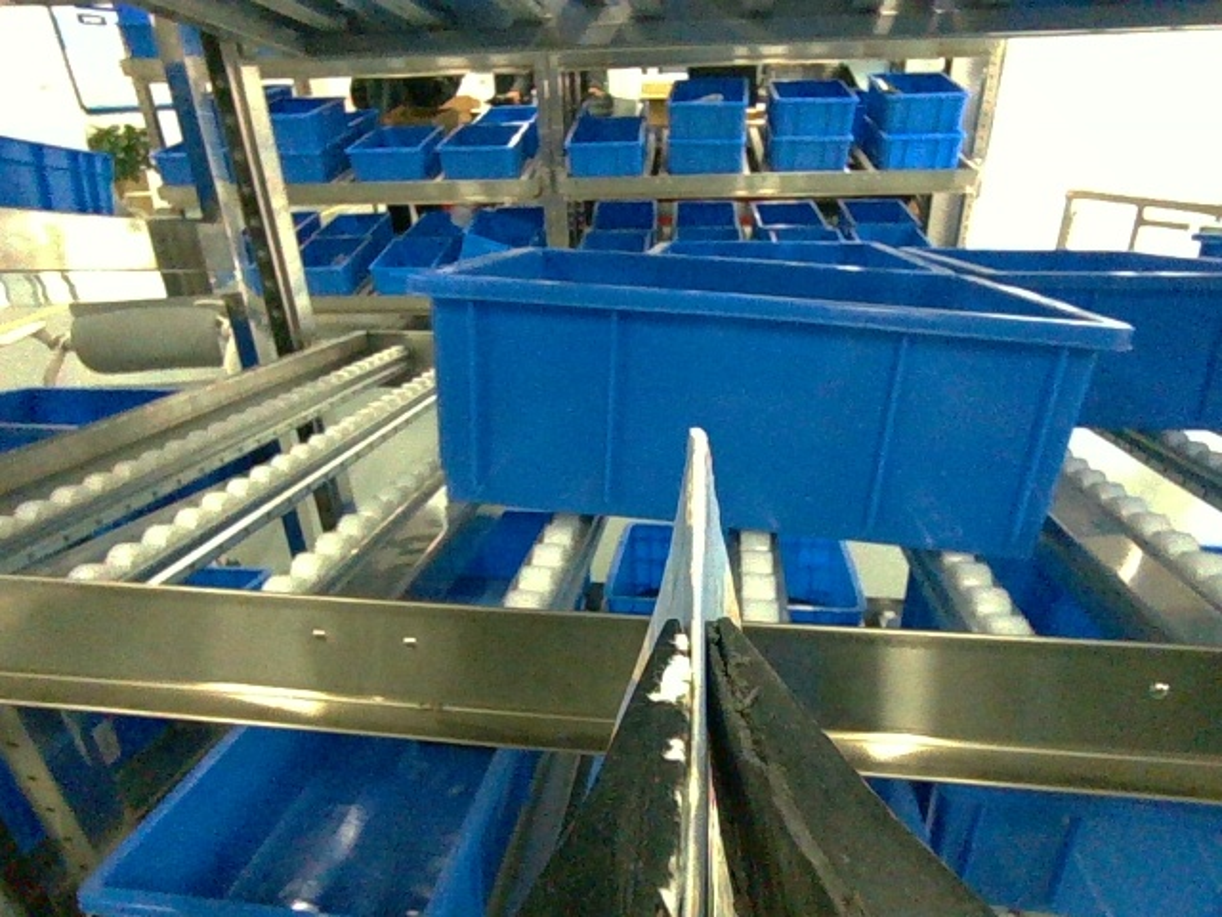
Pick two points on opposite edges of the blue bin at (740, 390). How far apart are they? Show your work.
Actual span ≈ 44.5 cm
Opposite edges: (438, 361), (1074, 424)
Span in the image = sqrt((1074 - 438)^2 + (424 - 361)^2) = 639 px
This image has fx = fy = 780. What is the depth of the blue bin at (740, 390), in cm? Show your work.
Distance = focal length * actual span / span in the image = 780 * 44.5 / 639 = 54.3 cm
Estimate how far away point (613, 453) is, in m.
0.580
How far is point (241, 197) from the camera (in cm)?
110.4
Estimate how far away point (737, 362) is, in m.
0.540
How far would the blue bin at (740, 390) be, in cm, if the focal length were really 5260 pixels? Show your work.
Distance = focal length * actual span / span in the image = 5260 * 44.5 / 639 = 366.3 cm
